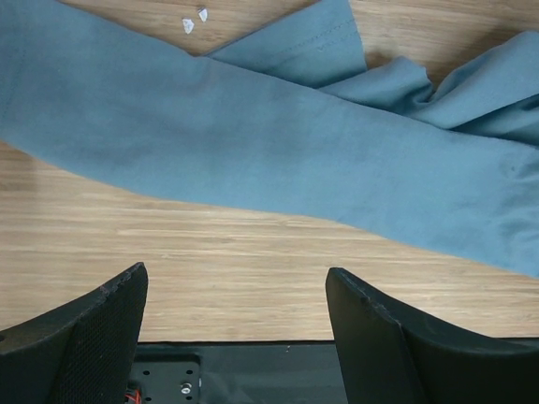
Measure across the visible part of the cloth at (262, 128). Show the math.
Real size ≈ 11.3 cm
Edge pixels: (246, 208), (286, 17)
Size in the image = sqrt((286 - 246)^2 + (208 - 17)^2) = 195 px
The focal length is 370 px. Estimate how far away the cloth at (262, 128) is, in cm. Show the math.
Depth = focal length * real size / size in the image = 370 * 11.3 / 195 = 21.4 cm
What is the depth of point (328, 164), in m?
0.23
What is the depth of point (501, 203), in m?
0.28
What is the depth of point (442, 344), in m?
0.07
